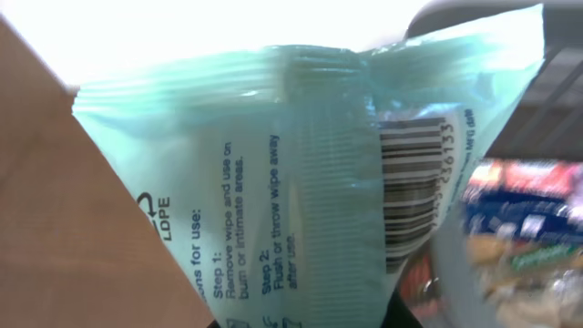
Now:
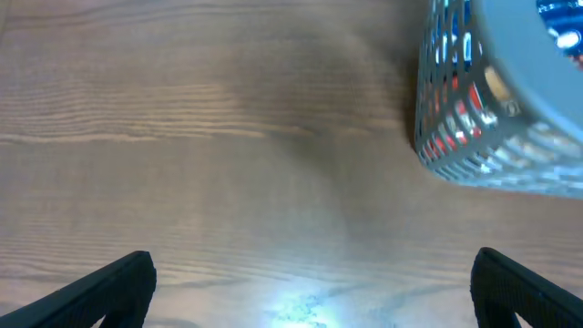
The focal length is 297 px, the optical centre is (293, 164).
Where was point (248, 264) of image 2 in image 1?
out of view
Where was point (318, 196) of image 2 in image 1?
out of view
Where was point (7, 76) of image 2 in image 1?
[16, 197]
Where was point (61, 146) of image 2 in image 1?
[44, 273]
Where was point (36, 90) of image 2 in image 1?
[39, 213]
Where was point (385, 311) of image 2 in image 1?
out of view
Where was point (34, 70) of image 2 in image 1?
[43, 194]
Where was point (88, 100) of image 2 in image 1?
[86, 229]
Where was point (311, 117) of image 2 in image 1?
hidden
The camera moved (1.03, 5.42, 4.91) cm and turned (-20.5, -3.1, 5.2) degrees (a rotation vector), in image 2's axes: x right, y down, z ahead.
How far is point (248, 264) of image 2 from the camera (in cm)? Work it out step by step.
Match in image 1: out of view, so can't triangulate
Depth ≈ 36.2 cm
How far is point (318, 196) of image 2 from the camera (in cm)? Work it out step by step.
Match in image 1: out of view, so can't triangulate
Depth ≈ 37.0 cm
